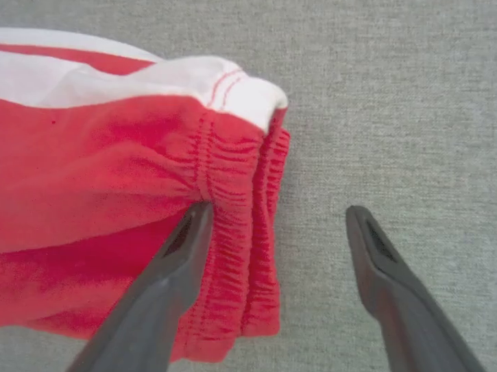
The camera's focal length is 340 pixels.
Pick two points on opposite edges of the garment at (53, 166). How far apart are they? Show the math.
True size ≈ 13.6 cm
Edge pixels: (44, 329), (61, 32)
Size in the image = √((61 − 44)² + (329 − 32)²) = 297 px
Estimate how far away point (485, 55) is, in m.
0.126
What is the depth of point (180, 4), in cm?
15.1
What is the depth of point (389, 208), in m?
0.130
